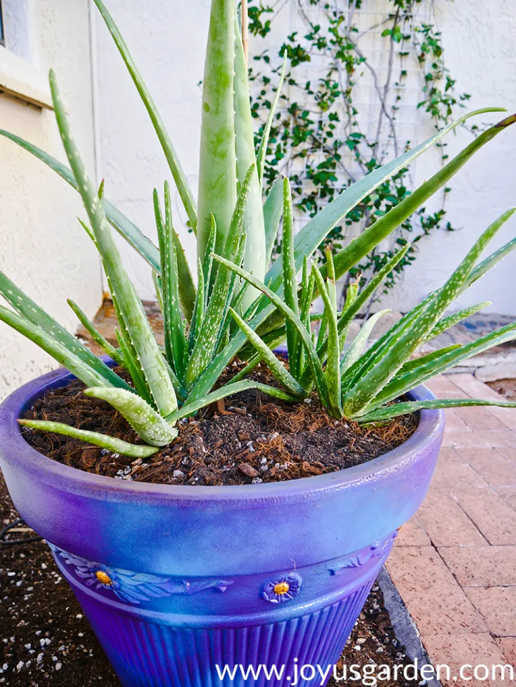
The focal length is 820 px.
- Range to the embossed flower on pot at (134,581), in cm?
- About 75.5cm.
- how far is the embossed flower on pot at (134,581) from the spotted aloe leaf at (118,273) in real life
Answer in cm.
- About 28.6cm.
